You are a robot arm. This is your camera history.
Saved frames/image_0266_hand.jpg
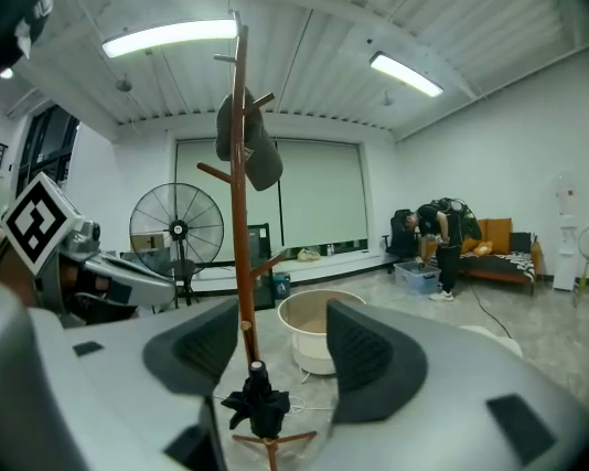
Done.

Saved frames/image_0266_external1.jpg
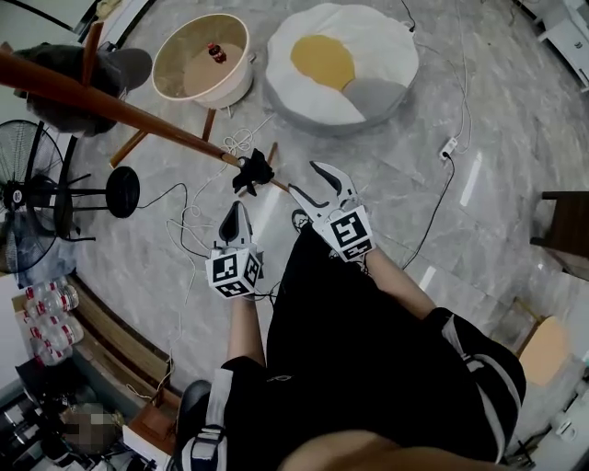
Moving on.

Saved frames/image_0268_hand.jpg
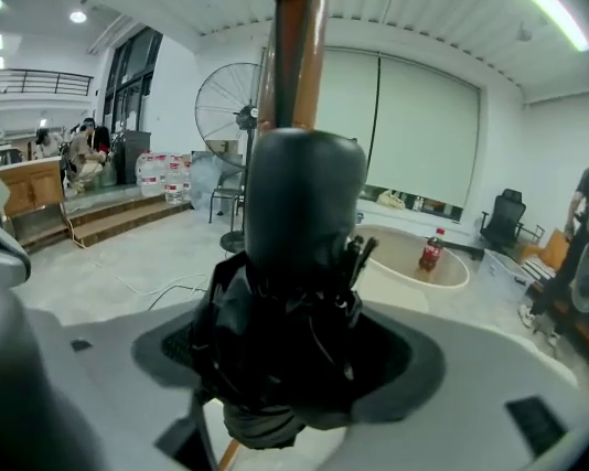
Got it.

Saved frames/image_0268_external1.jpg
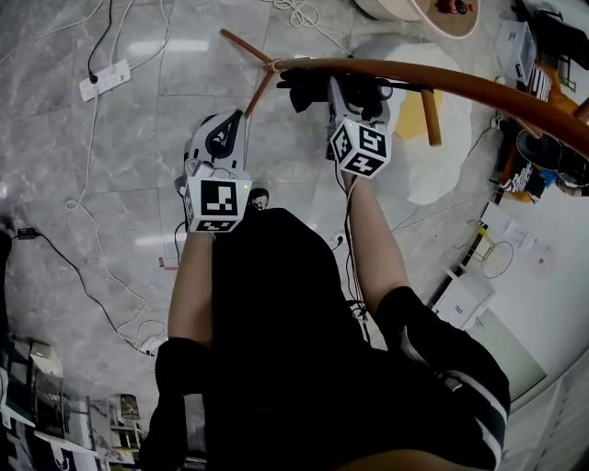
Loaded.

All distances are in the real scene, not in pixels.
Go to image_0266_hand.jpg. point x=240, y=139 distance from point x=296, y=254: 9.0 feet
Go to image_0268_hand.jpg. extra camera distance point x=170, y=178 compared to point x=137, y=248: 2.4 feet
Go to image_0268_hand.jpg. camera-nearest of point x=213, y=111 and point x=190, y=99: point x=213, y=111
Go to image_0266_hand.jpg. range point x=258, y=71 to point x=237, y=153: 7.1 feet
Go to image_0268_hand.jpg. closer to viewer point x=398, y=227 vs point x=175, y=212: point x=175, y=212
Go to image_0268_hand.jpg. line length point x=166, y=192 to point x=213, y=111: 4.9 feet
